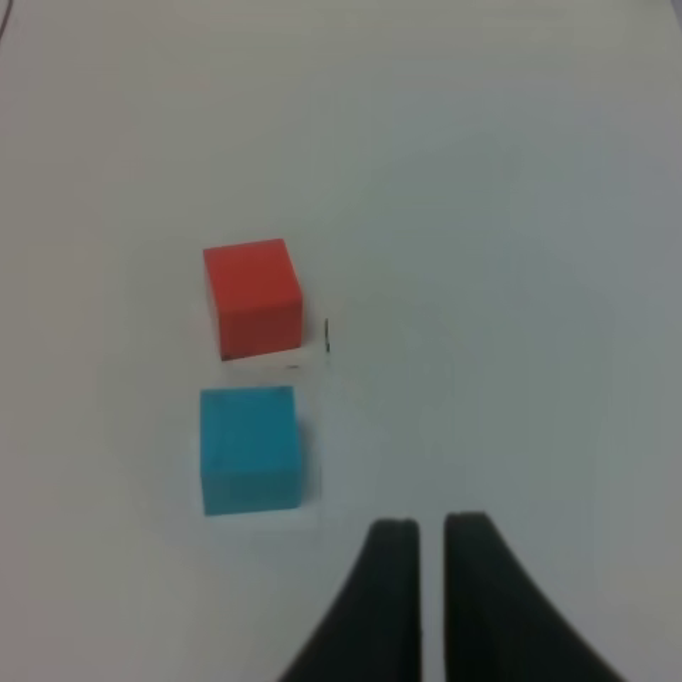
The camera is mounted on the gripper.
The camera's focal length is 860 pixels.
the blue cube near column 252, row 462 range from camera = 36 centimeters
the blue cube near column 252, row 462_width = 4 centimeters
